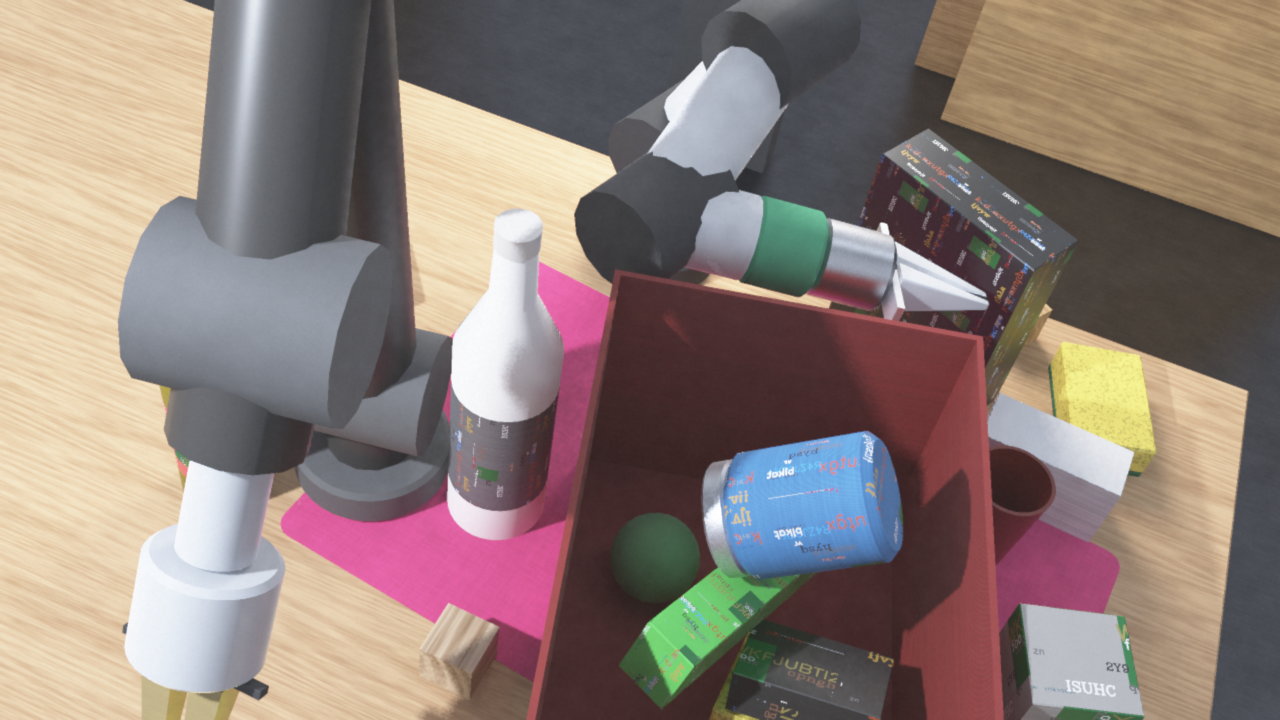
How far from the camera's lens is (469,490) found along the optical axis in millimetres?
997

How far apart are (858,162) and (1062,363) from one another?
60.49 inches

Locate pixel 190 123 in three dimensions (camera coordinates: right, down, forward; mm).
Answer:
(-432, -227, 1296)

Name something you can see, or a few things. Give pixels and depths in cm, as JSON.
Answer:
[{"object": "sponge", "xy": [1104, 398], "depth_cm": 116.7}, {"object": "block", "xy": [458, 651], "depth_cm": 93.0}]

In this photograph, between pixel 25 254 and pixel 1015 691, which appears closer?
pixel 1015 691

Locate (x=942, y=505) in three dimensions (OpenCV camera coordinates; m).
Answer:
(0.212, 0.102, 0.946)

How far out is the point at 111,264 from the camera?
1.17m

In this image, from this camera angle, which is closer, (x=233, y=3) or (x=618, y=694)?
(x=233, y=3)

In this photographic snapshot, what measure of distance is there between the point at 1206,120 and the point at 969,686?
2.08 m

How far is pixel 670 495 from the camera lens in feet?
3.55

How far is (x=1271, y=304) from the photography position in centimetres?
256.3

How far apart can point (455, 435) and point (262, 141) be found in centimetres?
39.2

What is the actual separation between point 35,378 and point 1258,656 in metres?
1.78

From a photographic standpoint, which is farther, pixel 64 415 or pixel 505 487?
pixel 64 415

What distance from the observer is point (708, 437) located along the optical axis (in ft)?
3.46

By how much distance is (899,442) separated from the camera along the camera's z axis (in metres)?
1.03

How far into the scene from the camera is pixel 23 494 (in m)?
1.01

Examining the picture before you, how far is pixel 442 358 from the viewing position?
0.98 m
